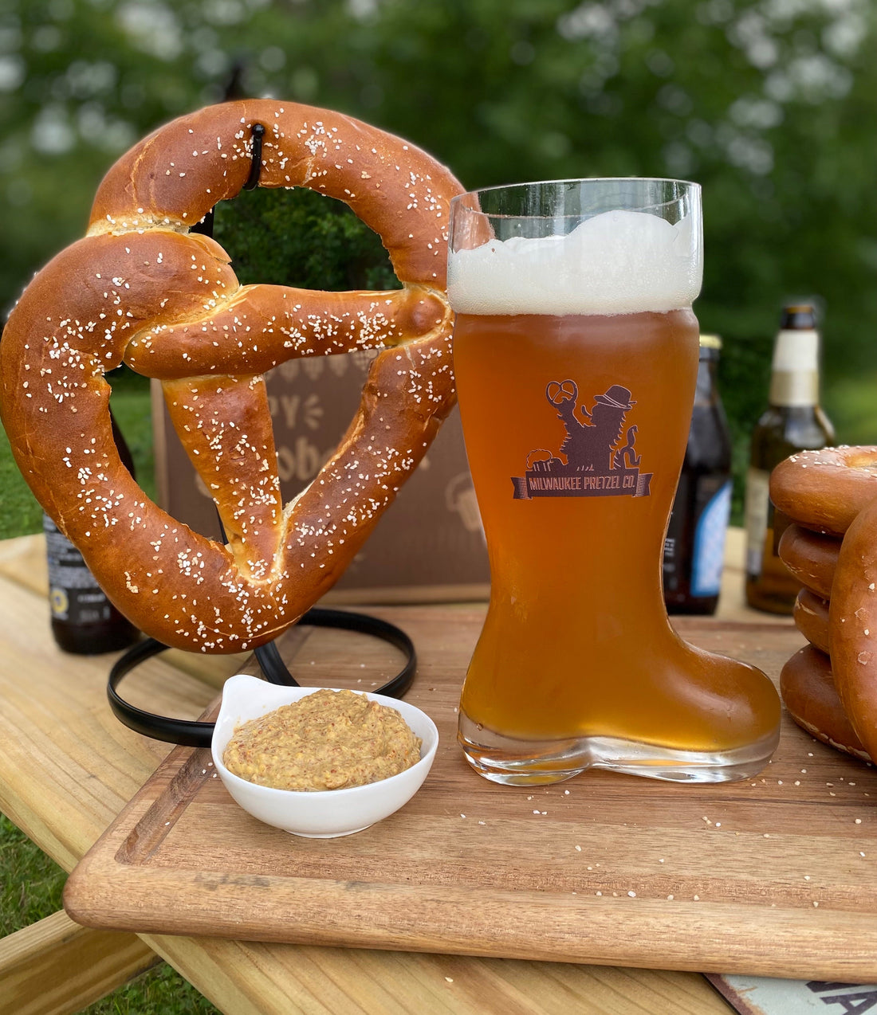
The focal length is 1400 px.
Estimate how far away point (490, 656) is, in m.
0.669
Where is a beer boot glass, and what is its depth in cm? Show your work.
Position in the image: (587, 487)
Edge pixels: (558, 182), (611, 767)
Span in pixels = √((611 − 558)² + (767 − 182)²) = 587 px
Real span ≈ 26.6 cm
Distance = focal length × real span ÷ span in pixels = 1400 × 26.6 ÷ 587 = 63.4 cm
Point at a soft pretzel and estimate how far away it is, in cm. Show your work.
Position in the image: (818, 701)
Edge pixels: (792, 656), (863, 760)
Span in pixels = √((863 − 792)² + (760 − 656)²) = 126 px
Real span ≈ 6.0 cm
Distance = focal length × real span ÷ span in pixels = 1400 × 6.0 ÷ 126 = 66.7 cm
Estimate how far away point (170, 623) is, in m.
0.666
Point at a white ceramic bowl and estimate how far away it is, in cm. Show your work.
Position in the image: (316, 802)
Edge pixels: (214, 737), (410, 798)
Span in pixels = √((410 − 214)² + (798 − 737)²) = 205 px
Real span ≈ 8.5 cm
Distance = focal length × real span ÷ span in pixels = 1400 × 8.5 ÷ 205 = 58.0 cm
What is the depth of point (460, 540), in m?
0.913
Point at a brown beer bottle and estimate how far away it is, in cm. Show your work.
Position in the image: (780, 444)
Edge pixels: (758, 608), (804, 303)
Span in pixels = √((804 − 758)² + (608 − 303)²) = 308 px
Real span ≈ 19.6 cm
Distance = focal length × real span ÷ span in pixels = 1400 × 19.6 ÷ 308 = 89.1 cm
